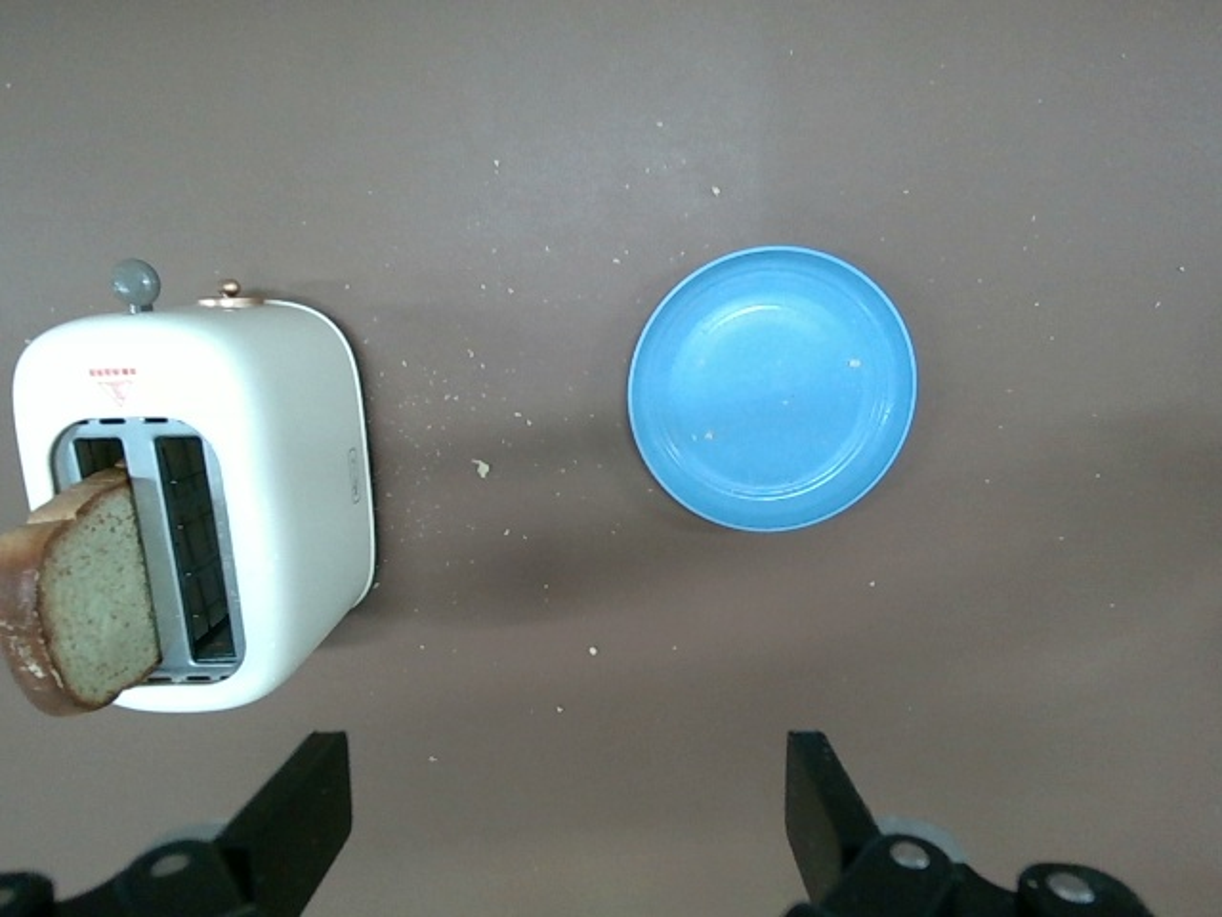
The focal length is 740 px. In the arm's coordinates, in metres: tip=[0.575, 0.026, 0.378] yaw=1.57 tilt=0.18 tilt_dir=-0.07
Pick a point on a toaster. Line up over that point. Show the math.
Toaster: pixel (226, 402)
Where the gripper would land: (609, 412)
Offset right in the picture ≈ -0.189 m
Offset up in the picture ≈ 0.040 m
Picture right, in the arm's axes = (cos(yaw), sin(yaw)) = (cos(1.57), sin(1.57)) = (0.001, 1.000)
Picture up, in the arm's axes = (-sin(yaw), cos(yaw)) = (-1.000, 0.001)
Move = offset right * picture right + offset up * picture up = -0.189 * (0.001, 1.000) + 0.040 * (-1.000, 0.001) = (-0.040, -0.189) m
Target = tip + move = (0.575, 0.026) + (-0.040, -0.189) = (0.535, -0.163) m
Length of the move = sqrt((-0.040)^2 + (-0.189)^2) = 0.193 m
Lined up already (within 0.02 m)? 0.193 >= 0.02, so no
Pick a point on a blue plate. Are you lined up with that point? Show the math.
Blue plate: pixel (774, 363)
Where the gripper would land: (609, 412)
Offset right in the picture ≈ 0.117 m
Offset up in the picture ≈ 0.034 m
Picture right, in the arm's axes = (cos(yaw), sin(yaw)) = (cos(1.57), sin(1.57)) = (0.001, 1.000)
Picture up, in the arm's axes = (-sin(yaw), cos(yaw)) = (-1.000, 0.001)
Move = offset right * picture right + offset up * picture up = 0.117 * (0.001, 1.000) + 0.034 * (-1.000, 0.001) = (-0.034, 0.117) m
Target = tip + move = (0.575, 0.026) + (-0.034, 0.117) = (0.541, 0.143) m
Length of the move = sqrt((-0.034)^2 + 0.117^2) = 0.122 m
Lined up (within 0.02 m)? 0.122 >= 0.02, so no
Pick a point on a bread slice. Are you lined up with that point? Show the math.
Bread slice: pixel (79, 625)
Where the gripper would land: (609, 412)
Offset right in the picture ≈ -0.247 m
Offset up in the picture ≈ -0.056 m
Picture right, in the arm's axes = (cos(yaw), sin(yaw)) = (cos(1.57), sin(1.57)) = (0.001, 1.000)
Picture up, in the arm's axes = (-sin(yaw), cos(yaw)) = (-1.000, 0.001)
Move = offset right * picture right + offset up * picture up = -0.247 * (0.001, 1.000) + (-0.056) * (-1.000, 0.001) = (0.056, -0.247) m
Target = tip + move = (0.575, 0.026) + (0.056, -0.247) = (0.631, -0.221) m
Length of the move = sqrt(0.056^2 + (-0.247)^2) = 0.253 m
Lined up (within 0.02 m)? 0.253 >= 0.02, so no
